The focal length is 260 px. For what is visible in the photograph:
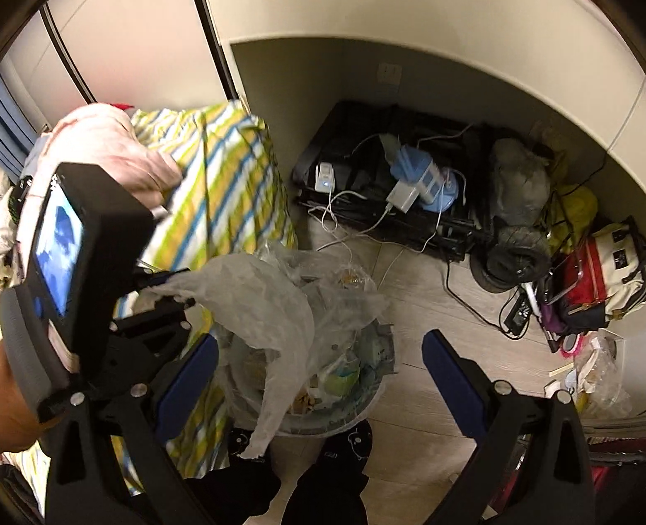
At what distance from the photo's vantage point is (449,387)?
0.264 ft

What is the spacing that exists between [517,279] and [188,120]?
34.97 inches

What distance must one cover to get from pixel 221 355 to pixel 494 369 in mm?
711

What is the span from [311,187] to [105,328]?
0.62 meters

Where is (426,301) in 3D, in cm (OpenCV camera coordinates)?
(28.9, 10.9, 66.5)

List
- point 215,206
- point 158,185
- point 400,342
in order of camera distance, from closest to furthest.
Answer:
point 158,185 → point 215,206 → point 400,342

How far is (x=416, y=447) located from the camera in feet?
1.66

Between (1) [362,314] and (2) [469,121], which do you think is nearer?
(1) [362,314]

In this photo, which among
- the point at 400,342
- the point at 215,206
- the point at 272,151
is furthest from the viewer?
the point at 400,342

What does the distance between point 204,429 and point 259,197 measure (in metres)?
0.49

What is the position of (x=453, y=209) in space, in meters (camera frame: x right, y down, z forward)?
(0.338, -0.139, 0.586)

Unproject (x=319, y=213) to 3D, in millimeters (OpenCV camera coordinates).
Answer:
(-10, -144, 736)

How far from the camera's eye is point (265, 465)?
0.47 meters

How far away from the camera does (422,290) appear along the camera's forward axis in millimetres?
679

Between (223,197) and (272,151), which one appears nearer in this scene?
(223,197)

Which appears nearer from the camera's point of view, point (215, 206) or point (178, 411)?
point (178, 411)

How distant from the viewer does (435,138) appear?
729mm

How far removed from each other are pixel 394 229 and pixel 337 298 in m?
0.36

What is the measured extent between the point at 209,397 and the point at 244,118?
54.4cm

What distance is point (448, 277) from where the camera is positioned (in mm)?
687

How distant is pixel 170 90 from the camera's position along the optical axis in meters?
0.42

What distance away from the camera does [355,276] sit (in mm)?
474

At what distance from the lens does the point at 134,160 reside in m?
0.25
